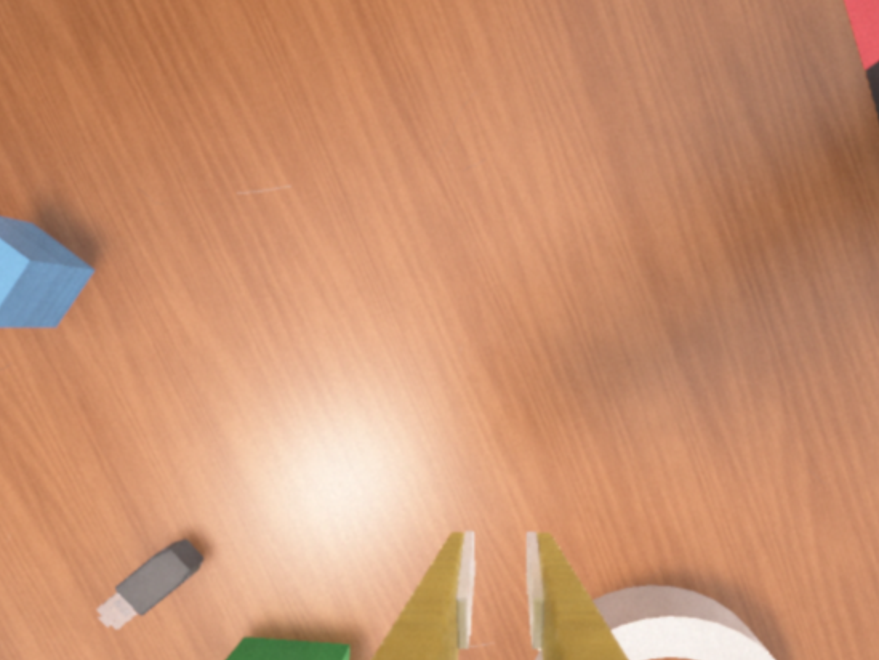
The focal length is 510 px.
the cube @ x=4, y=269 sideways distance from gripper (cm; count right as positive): -16.8
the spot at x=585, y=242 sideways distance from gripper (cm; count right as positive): +3.3
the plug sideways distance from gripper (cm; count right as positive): -13.8
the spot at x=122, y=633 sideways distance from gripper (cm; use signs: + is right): -16.3
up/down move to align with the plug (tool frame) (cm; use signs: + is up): -5.3
